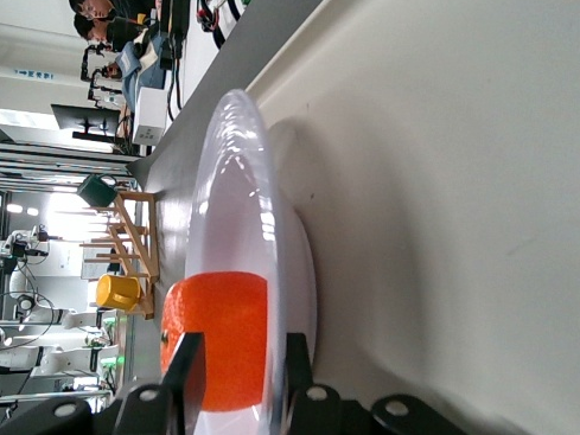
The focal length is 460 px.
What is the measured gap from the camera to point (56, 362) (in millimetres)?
2378

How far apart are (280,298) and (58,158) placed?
1336 mm

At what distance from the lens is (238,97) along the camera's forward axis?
0.227m

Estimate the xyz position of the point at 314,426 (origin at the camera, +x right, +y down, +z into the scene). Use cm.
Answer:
(0.5, 4.6, 10.3)

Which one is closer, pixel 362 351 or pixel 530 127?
pixel 530 127

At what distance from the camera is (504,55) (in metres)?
0.120

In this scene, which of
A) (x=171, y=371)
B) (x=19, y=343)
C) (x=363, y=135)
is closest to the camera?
(x=171, y=371)

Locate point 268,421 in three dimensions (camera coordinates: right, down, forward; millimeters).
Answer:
(-7, 63, 143)

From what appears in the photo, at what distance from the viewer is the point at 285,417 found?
0.134 meters

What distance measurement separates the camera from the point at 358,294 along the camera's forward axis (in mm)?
177

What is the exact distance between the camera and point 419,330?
144 millimetres

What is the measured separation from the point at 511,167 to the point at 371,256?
0.219 feet

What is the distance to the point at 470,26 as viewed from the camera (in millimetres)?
132

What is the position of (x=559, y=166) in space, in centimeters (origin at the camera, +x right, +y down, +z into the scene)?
(5.9, -1.1, 10.4)

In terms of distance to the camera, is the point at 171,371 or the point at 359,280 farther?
the point at 359,280

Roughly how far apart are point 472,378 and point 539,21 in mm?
90

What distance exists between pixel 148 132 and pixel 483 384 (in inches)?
41.41

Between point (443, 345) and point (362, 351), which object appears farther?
point (362, 351)

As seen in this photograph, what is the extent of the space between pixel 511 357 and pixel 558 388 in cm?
1.3

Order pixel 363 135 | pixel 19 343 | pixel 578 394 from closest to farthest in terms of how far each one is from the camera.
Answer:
pixel 578 394 → pixel 363 135 → pixel 19 343

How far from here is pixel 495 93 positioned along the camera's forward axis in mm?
122

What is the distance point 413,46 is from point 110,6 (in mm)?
3454

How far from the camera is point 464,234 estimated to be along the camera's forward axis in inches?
5.07
